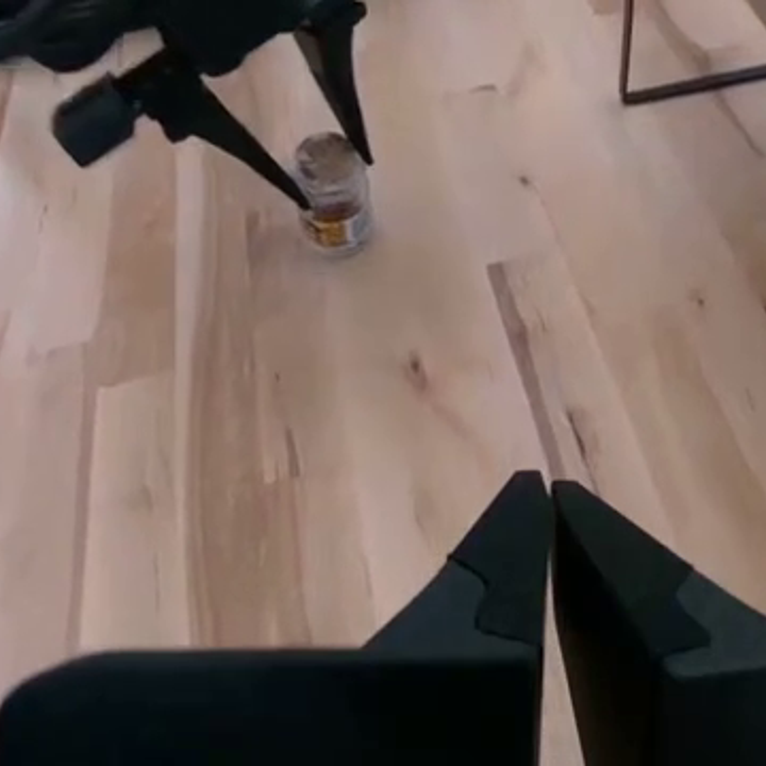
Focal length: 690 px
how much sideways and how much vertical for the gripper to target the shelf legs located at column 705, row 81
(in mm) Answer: right by 132 millimeters and up by 86 millimeters
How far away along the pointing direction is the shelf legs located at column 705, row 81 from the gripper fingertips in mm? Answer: 395 millimeters
